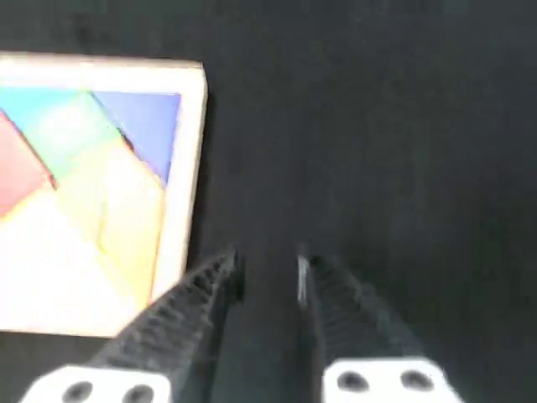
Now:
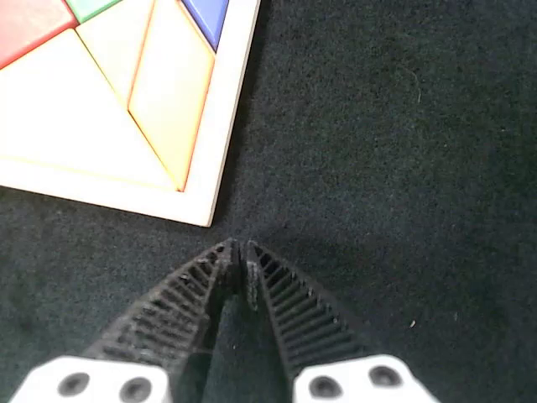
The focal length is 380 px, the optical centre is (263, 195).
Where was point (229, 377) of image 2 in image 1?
out of view
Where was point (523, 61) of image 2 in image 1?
[418, 155]
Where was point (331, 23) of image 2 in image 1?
[260, 142]
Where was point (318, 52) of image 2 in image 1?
[252, 166]
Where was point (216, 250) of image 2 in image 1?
on the gripper
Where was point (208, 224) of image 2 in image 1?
hidden
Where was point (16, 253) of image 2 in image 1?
out of view
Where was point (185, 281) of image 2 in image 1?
on the gripper
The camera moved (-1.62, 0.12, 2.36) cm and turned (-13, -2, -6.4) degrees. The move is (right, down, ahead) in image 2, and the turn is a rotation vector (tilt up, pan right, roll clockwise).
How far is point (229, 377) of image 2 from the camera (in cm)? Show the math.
Match in image 1: out of view, so can't triangulate
Depth by eye ≈ 13.4 cm
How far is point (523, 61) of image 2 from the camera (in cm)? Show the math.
Match in image 1: (418, 155)
Lens distortion: small
Corrected for the turn = (418, 155) rotated by (13, 2, 6.4) degrees = (450, 83)
Disparity in x = 450 - 523 = -73 px
Pixels from centre = 450 - 263 = 187 px
Depth = (focal length × move right - pixels from centre × move ahead) / disparity = (380 × (-1.62) - 187 × 2.36) / (-73) = (-615.6 - 441.32) / (-73) = -1056.92 / (-73) = 14.5 cm
